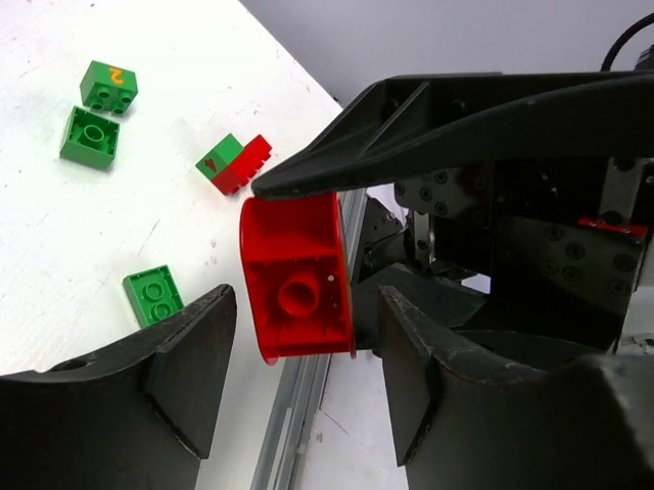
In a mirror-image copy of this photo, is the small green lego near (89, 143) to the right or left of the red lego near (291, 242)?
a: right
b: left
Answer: a
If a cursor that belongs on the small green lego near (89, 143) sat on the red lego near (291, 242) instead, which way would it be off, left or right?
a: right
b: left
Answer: a
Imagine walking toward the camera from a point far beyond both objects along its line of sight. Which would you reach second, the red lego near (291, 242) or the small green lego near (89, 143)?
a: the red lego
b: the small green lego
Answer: a
